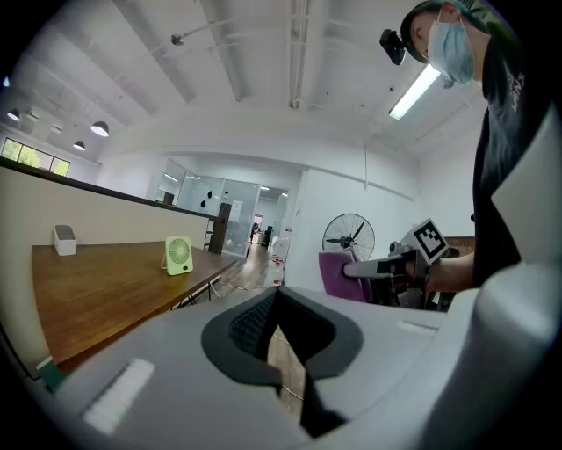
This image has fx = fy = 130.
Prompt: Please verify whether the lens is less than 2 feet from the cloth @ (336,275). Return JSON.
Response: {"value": true}

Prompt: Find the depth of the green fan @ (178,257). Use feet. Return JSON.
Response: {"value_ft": 1.6}

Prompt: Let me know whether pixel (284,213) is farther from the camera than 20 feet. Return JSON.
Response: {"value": false}

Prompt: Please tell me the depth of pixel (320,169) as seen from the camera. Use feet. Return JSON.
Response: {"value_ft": 6.9}

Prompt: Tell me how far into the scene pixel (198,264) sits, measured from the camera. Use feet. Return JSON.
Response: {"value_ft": 2.1}

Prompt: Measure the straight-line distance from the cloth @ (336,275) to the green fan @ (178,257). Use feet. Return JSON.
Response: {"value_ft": 2.0}

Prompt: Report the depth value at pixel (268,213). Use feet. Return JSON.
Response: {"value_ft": 15.6}

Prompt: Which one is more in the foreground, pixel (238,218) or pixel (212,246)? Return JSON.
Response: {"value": "pixel (212,246)"}

